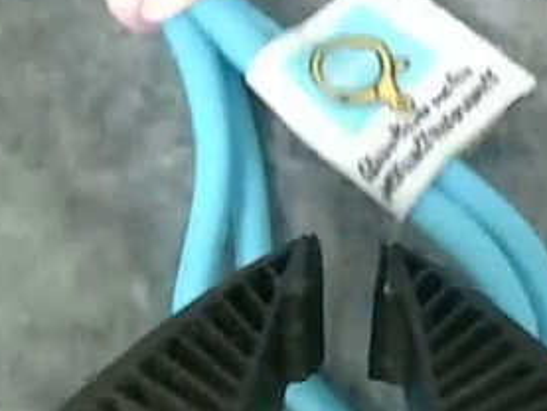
The white tag at (391, 87) — depth?
Measured from the camera, the white tag at (391, 87) is 4.9 in away.
Point (397, 0) — depth?
Measured from the camera, point (397, 0) is 5.1 in away.
Point (546, 26) — depth?
Measured from the camera, point (546, 26) is 5.2 in away.
Point (91, 234) — depth?
Measured from the camera, point (91, 234) is 5.5 in away.
Point (176, 66) — depth?
Measured from the camera, point (176, 66) is 5.4 in away.
